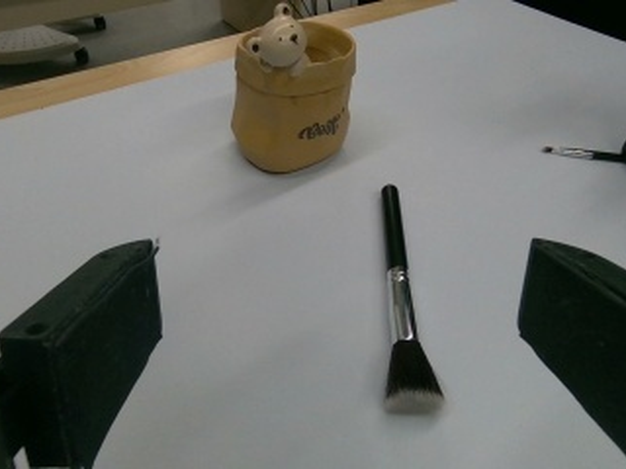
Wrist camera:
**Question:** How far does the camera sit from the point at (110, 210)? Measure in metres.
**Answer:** Around 0.27m.

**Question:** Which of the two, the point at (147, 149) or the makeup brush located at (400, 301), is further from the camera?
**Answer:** The point at (147, 149).

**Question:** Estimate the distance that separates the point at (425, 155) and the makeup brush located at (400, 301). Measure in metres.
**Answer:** Around 0.15m.

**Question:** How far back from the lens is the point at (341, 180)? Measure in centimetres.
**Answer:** Around 30cm.

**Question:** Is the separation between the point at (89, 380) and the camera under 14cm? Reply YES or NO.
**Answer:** YES.

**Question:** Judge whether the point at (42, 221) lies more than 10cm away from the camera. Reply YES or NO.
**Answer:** YES.

